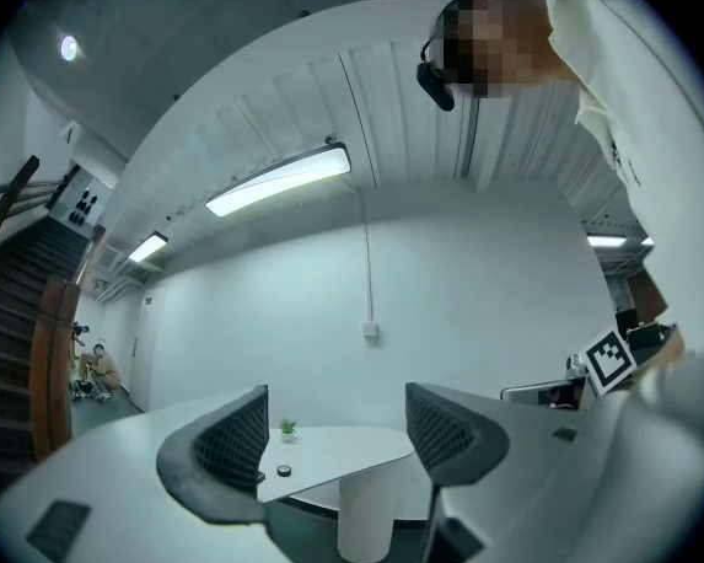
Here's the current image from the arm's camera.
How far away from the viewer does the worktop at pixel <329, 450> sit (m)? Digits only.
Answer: 0.61
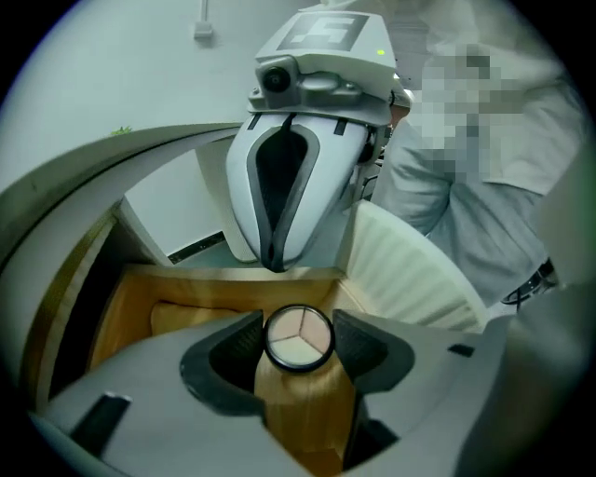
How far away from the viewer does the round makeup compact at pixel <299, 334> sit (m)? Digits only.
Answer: 0.07
